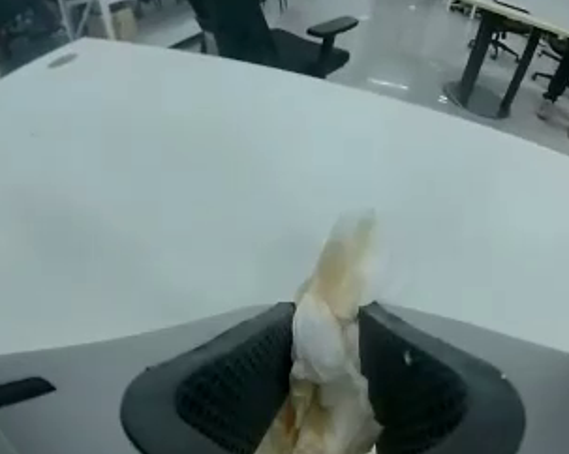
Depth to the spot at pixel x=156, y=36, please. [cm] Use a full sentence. Along the camera's viewing axis, the spot at pixel x=156, y=36 is 206 centimetres out.
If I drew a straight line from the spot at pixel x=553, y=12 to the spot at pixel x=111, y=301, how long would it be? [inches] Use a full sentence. The spot at pixel x=553, y=12 and the spot at pixel x=111, y=301 sit about 82 inches from each other.
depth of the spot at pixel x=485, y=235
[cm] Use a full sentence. The spot at pixel x=485, y=235 sits 15 centimetres from the camera.
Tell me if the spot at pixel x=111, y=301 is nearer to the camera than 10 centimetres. No
